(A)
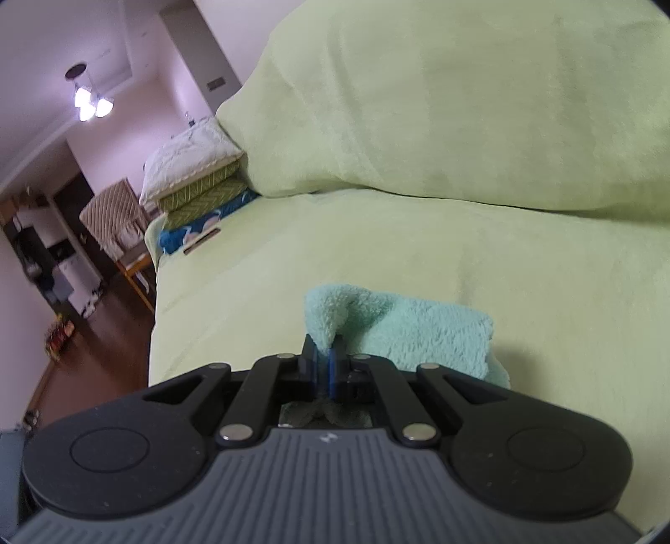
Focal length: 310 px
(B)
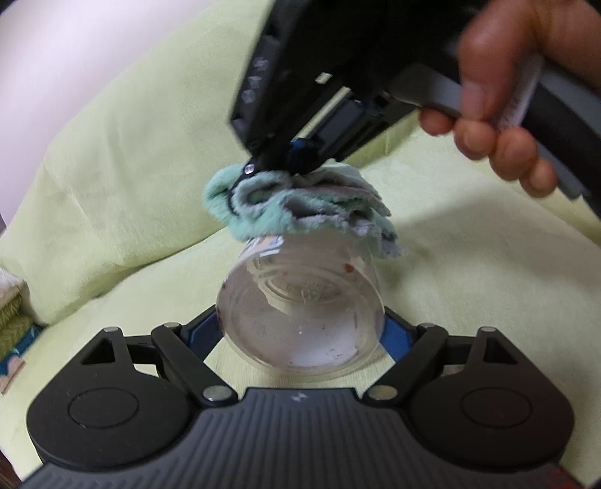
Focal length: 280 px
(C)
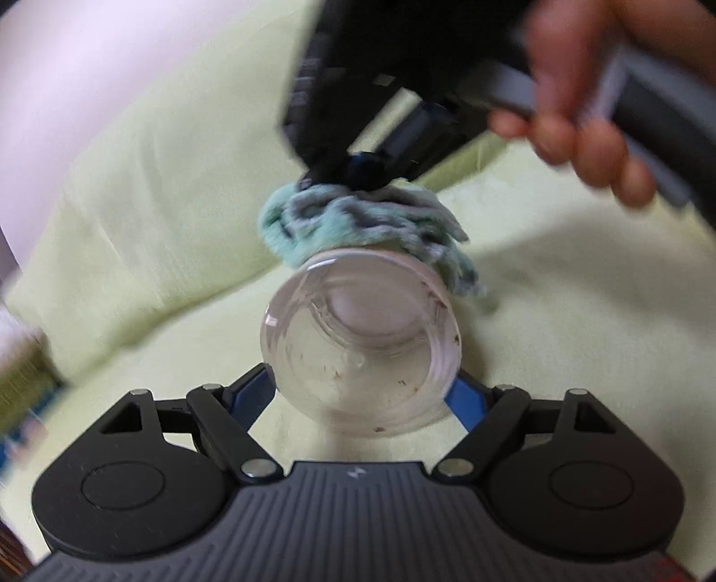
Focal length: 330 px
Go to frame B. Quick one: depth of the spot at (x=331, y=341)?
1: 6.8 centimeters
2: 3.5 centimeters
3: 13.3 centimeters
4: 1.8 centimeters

3

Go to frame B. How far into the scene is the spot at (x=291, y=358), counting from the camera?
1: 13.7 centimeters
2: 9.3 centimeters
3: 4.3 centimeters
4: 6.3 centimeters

1

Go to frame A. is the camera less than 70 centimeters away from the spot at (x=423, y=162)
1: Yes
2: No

1

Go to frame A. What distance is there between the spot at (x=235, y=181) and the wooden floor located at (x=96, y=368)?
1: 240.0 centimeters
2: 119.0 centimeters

1

